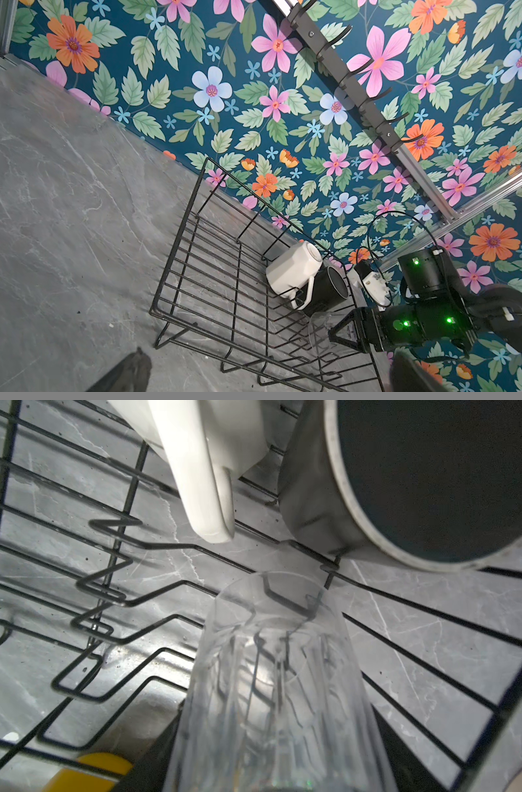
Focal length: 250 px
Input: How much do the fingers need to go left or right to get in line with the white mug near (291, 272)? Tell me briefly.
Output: Close to 5.2 centimetres to the right.
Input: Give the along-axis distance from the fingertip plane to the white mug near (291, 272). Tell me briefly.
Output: Roughly 36.4 centimetres.
